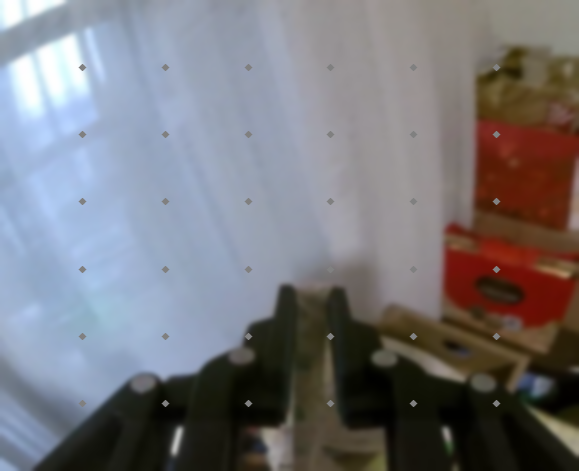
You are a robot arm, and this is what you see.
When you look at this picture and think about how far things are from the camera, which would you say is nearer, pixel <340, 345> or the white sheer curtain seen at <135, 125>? pixel <340, 345>
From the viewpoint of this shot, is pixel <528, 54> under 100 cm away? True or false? True
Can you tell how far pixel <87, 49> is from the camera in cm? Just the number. 25.3
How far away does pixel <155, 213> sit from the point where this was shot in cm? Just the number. 37.1
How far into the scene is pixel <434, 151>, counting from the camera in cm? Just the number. 44.3
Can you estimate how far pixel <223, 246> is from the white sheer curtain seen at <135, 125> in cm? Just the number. 19.7
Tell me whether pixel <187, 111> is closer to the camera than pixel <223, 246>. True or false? True
